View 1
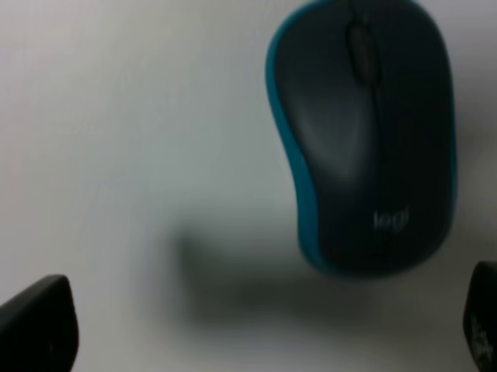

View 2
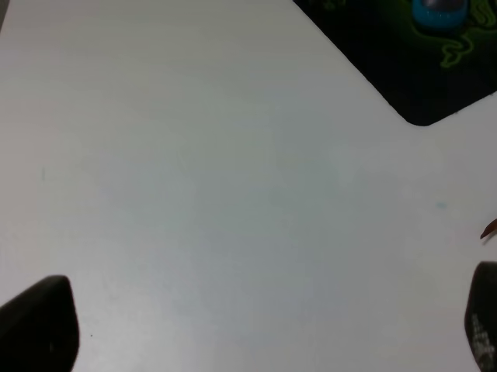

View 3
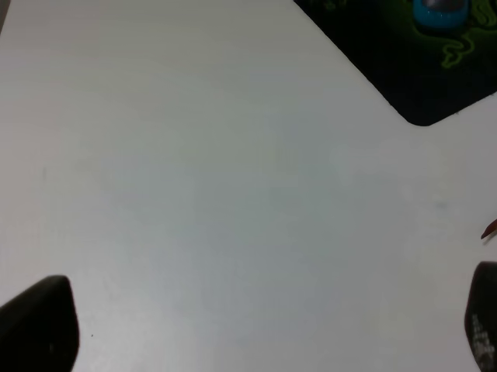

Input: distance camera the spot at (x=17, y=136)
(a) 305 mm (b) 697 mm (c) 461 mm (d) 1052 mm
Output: (c) 461 mm
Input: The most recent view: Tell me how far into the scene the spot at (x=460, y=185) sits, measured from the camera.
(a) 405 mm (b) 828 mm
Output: (a) 405 mm
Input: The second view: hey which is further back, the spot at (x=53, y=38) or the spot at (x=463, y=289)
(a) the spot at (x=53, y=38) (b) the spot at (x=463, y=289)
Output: (a) the spot at (x=53, y=38)
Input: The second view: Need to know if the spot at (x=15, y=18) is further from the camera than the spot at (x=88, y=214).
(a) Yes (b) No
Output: (a) Yes
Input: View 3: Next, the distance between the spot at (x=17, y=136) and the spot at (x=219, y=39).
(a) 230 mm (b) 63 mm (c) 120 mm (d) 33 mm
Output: (a) 230 mm
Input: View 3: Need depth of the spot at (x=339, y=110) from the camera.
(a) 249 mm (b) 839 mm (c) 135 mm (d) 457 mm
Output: (d) 457 mm
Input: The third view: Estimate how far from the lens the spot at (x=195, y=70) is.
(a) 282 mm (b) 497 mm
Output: (b) 497 mm
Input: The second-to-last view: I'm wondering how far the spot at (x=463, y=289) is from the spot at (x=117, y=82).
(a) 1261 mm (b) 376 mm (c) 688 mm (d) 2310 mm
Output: (b) 376 mm
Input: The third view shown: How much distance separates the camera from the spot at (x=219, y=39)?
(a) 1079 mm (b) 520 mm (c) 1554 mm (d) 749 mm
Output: (b) 520 mm
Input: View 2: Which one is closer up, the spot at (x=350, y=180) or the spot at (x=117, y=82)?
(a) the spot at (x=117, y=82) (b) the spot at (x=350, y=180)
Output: (b) the spot at (x=350, y=180)
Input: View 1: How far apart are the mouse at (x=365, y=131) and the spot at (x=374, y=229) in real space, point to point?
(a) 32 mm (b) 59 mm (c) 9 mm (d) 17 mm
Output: (a) 32 mm
